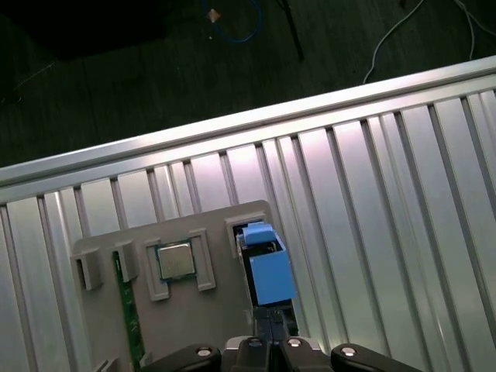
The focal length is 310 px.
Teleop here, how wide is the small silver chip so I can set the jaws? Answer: Approximately 0.034 meters
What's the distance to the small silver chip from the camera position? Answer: Approximately 0.298 meters
